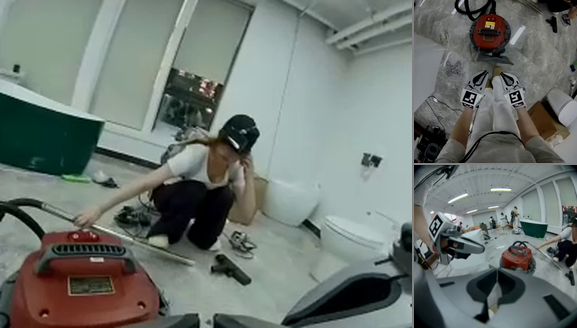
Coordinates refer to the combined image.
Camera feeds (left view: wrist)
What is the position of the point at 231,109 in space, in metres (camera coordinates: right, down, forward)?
(0.329, -0.731, 2.982)

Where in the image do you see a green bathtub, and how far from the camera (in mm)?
(36, 127), 1456 mm

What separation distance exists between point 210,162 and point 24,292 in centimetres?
98.3

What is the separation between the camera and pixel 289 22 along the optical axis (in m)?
2.866

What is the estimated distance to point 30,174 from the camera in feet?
4.969

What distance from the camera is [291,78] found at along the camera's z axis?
9.755 ft

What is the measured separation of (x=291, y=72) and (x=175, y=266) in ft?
9.716

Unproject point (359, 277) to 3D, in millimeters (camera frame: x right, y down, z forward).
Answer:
(121, 83, 137)

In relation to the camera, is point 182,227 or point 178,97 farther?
point 178,97

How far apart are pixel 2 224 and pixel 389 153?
307.2 cm

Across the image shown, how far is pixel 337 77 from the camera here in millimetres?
3004

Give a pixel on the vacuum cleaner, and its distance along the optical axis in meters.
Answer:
(78, 286), 0.242 meters

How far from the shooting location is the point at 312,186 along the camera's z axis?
250.6 centimetres

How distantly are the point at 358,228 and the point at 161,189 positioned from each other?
1369mm

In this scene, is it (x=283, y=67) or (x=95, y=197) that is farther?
(x=283, y=67)

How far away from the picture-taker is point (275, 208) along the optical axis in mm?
2553

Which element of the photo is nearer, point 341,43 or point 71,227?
point 71,227

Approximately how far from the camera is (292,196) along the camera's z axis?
246.9 centimetres

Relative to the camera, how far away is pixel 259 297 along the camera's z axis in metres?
0.983
